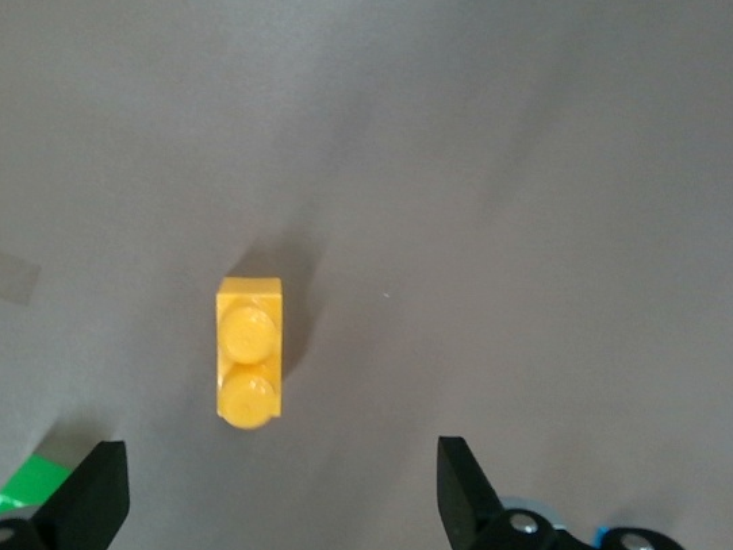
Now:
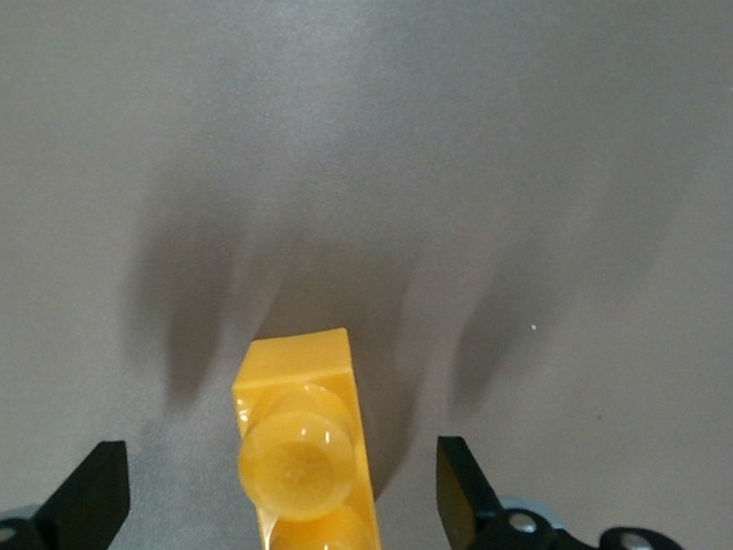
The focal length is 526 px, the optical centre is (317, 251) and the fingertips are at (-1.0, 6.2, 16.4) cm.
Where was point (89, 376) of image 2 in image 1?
[122, 284]
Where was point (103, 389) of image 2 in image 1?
[129, 294]
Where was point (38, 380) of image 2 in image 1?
[89, 282]
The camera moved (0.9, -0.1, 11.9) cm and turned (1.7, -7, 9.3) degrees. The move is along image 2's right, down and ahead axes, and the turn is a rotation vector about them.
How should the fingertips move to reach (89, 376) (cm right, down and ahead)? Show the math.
Same point in image 1: (122, 284)
Lens distortion: small
Corrected for the turn = (122, 284) rotated by (-1.7, 7, -9.3) degrees = (200, 323)
Parallax in x = 200 - 89 = 111 px
Pixels from centre = 200 - 317 = -117 px
Depth = (focal length * move right - pixels from centre * move ahead) / parallax = (526 * 0.9 - (-117) * 11.9) / 111 = (473.4 - (-1392.3)) / 111 = 1865.7 / 111 = 16.8 cm
Right of the camera = (x - centre x) * depth / focal length = (89 - 317) * 16.8 / 526 = -7.3 cm
Down from the camera = (y - centre y) * depth / focal length = (376 - 251) * 16.8 / 526 = 4.0 cm
Offset = (right, down, depth) - fingertips = (-7.3, 4.0, 16.8) - (-1.0, 6.2, 16.4) = (-6.3, -2.2, 0.4) cm
Between the fingers? no
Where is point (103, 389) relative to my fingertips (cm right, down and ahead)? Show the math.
Same point in image 1: (129, 294)
Lens distortion: small
Corrected for the turn = (129, 294) rotated by (-1.7, 7, -9.3) degrees = (208, 332)
Parallax in x = 208 - 103 = 105 px
Pixels from centre = 208 - 317 = -109 px
Depth = (focal length * move right - pixels from centre * move ahead) / parallax = (526 * 0.9 - (-109) * 11.9) / 105 = (473.4 - (-1297.1)) / 105 = 1770.5 / 105 = 16.9 cm
Right of the camera = (x - centre x) * depth / focal length = (103 - 317) * 16.9 / 526 = -6.9 cm
Down from the camera = (y - centre y) * depth / focal length = (389 - 251) * 16.9 / 526 = 4.4 cm
Offset = (right, down, depth) - fingertips = (-6.9, 4.4, 16.9) - (-1.0, 6.2, 16.4) = (-5.9, -1.8, 0.5) cm
Between the fingers? no
